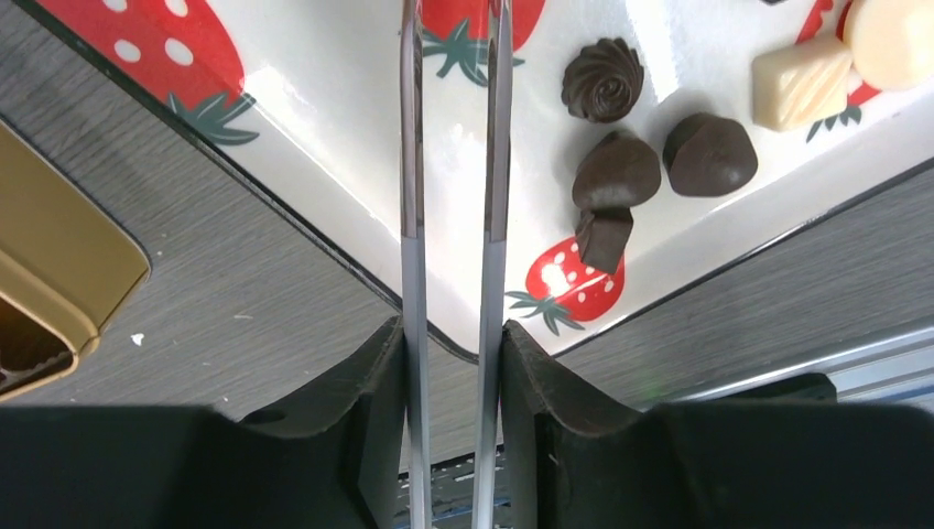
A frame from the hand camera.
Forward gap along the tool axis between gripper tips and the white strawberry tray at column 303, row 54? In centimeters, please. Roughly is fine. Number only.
9
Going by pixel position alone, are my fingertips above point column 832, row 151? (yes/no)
No
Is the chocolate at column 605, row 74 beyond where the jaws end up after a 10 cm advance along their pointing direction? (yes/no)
No
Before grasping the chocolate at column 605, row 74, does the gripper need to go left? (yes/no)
No
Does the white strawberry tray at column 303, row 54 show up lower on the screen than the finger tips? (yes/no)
No
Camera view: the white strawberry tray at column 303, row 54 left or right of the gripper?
left
